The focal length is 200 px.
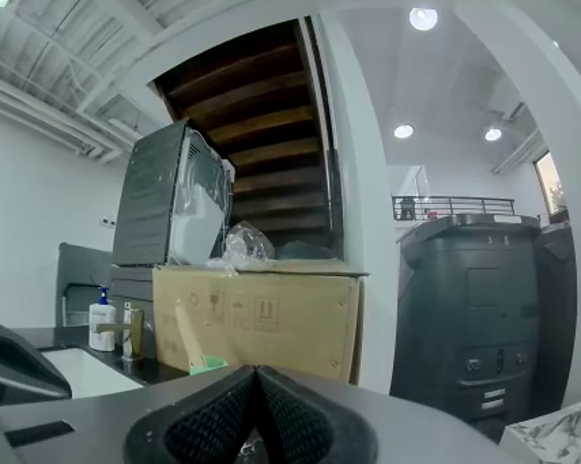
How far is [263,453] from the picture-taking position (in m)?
0.176

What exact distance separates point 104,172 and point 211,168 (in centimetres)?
216.9

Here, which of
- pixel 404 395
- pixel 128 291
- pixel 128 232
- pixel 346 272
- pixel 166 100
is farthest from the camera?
pixel 166 100

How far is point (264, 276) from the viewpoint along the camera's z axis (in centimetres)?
38.6

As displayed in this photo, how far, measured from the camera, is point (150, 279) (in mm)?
806

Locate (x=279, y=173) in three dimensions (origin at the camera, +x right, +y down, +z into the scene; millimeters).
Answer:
(-102, -595, 2093)

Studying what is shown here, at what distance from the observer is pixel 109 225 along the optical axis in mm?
2114

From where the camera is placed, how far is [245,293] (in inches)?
15.39

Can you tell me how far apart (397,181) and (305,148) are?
3.985m

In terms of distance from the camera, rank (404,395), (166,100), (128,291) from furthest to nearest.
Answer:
(166,100) → (128,291) → (404,395)

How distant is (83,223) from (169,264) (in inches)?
84.03

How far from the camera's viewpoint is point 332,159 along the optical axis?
1910 millimetres

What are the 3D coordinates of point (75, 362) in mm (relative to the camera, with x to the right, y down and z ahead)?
(-661, 385, 343)

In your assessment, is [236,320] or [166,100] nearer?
[236,320]

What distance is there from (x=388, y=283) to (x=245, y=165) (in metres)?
1.775

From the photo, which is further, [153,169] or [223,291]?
[153,169]

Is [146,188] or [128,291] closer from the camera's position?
[128,291]

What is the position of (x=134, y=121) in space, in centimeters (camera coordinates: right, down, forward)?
(-169.6, -134.2, 185.0)

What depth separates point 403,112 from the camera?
11.168 feet

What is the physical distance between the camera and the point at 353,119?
2.333ft

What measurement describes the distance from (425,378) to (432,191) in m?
5.167

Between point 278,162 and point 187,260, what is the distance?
1.373 meters

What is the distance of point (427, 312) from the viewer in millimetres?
631
